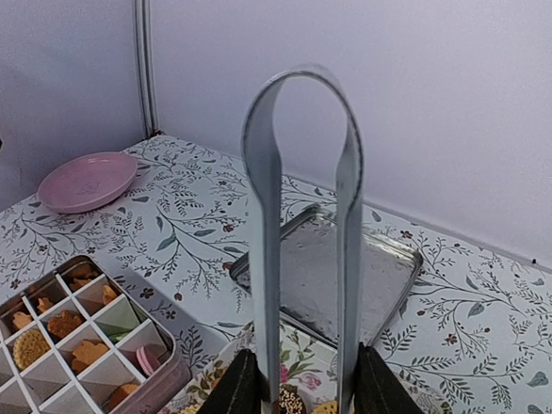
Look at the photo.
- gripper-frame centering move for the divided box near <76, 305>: Left: 21.7 centimeters / down: 11.1 centimeters.
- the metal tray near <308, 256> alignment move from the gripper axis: Right: 0.8 centimeters / down: 15.1 centimeters.
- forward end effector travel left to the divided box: 11.5 centimeters.
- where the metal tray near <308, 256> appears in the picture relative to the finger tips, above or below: Above.
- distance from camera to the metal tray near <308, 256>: 40.1 centimeters.
